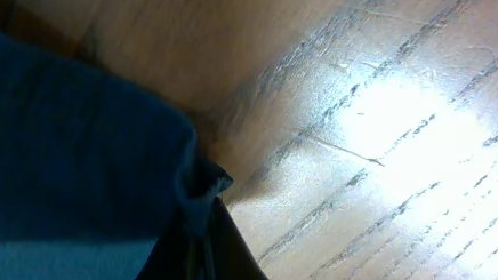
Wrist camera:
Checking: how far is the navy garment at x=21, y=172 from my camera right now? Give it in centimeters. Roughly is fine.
Roughly 10 cm.

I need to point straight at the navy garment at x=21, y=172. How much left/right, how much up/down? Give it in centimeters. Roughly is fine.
Slide 5 cm left and 1 cm up.

